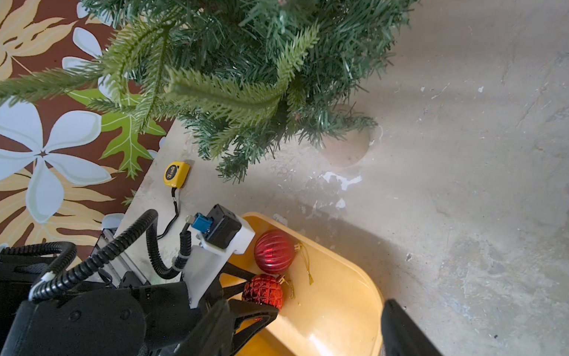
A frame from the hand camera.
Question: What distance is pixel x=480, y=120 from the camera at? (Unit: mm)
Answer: About 294 millimeters from the camera.

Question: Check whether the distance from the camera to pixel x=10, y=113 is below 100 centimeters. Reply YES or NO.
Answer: YES

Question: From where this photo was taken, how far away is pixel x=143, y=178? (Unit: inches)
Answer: 27.9 inches from the camera.

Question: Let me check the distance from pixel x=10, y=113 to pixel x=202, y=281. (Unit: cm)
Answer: I get 59.6 centimeters.

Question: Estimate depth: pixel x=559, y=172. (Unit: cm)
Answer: Maybe 23.8 centimeters.

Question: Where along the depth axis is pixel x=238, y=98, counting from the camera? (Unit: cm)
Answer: The camera is 14.0 centimeters from pixel x=238, y=98.

